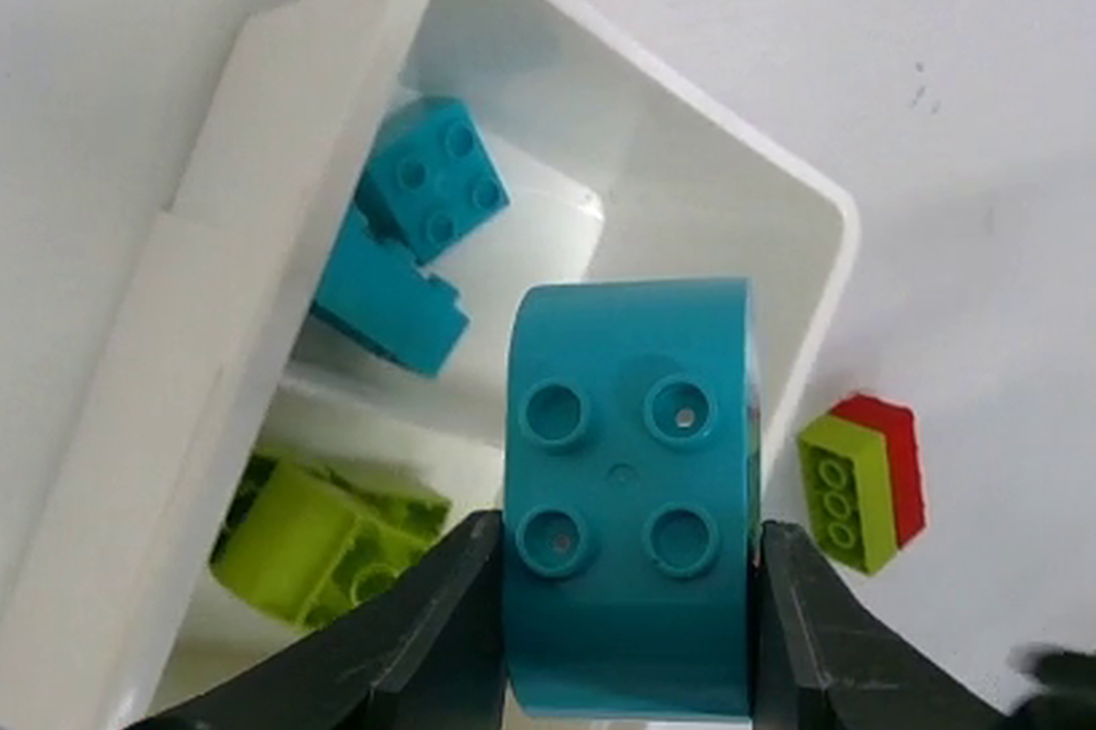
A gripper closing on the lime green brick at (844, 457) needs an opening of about 36 millimeters.
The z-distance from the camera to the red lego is 432 millimeters.
